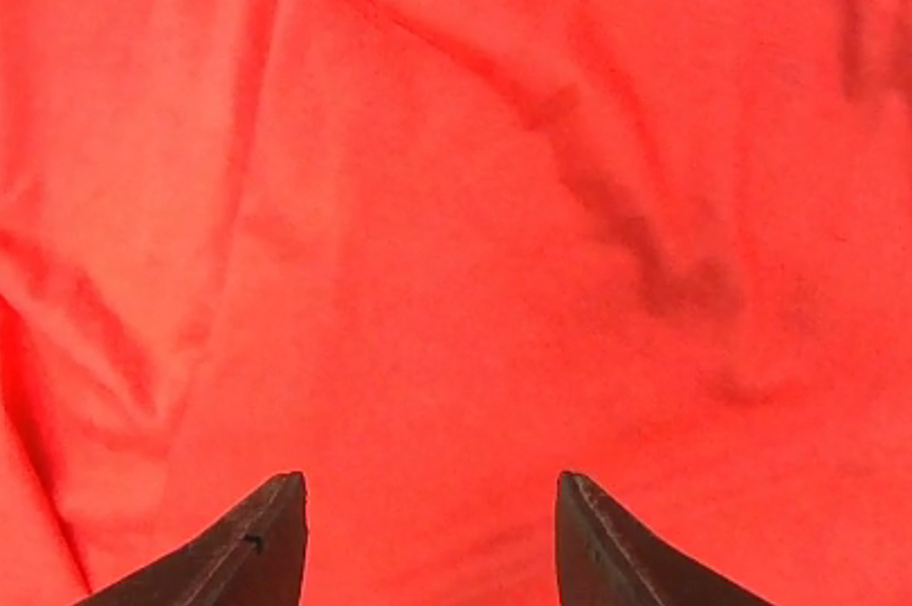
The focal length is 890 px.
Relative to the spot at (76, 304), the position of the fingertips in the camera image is lower.
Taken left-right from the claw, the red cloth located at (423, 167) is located 0.1 inches left.
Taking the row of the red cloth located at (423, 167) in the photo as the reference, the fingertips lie below it.
